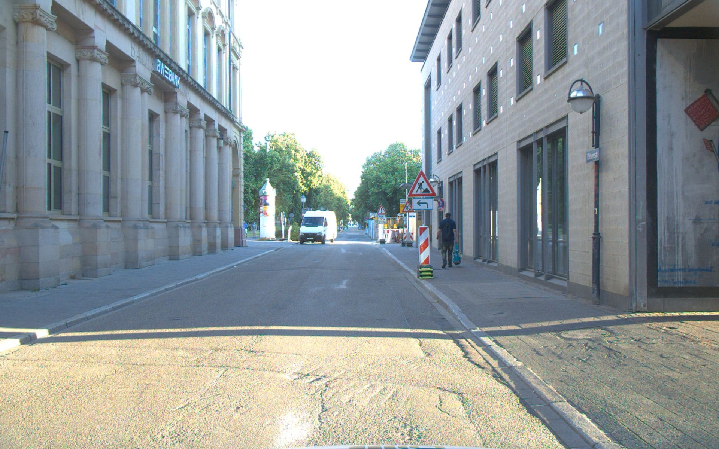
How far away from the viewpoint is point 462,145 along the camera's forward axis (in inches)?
957

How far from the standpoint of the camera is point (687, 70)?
9.36 m

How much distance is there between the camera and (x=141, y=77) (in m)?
19.6

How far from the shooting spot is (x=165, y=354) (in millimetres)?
7306

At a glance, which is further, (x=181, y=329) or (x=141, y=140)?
(x=141, y=140)

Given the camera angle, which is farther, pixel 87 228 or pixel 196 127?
pixel 196 127

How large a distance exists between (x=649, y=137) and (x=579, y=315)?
2.85 metres

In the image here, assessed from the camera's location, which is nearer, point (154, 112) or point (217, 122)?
point (154, 112)

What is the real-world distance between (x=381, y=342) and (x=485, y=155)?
42.5ft

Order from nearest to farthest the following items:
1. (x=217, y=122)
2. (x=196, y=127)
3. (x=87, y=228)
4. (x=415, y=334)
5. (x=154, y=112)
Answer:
(x=415, y=334)
(x=87, y=228)
(x=154, y=112)
(x=196, y=127)
(x=217, y=122)

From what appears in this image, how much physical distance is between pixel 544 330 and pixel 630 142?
3.25 m

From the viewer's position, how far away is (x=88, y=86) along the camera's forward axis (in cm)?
1628

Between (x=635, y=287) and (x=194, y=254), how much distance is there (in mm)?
21382

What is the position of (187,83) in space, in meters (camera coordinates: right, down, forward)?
(-7.27, -5.36, 24.74)

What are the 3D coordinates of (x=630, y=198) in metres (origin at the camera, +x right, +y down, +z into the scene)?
(4.15, -0.33, 9.46)

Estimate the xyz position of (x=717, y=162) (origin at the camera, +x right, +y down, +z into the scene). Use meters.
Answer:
(5.45, -0.86, 9.37)

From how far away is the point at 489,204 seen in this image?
1967 centimetres

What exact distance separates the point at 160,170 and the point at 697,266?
1919 centimetres

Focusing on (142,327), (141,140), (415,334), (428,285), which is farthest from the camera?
(141,140)

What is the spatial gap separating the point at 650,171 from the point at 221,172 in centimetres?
2674

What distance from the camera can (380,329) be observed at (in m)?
9.08

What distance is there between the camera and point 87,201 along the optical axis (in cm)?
1626

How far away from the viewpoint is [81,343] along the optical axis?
8.24 m
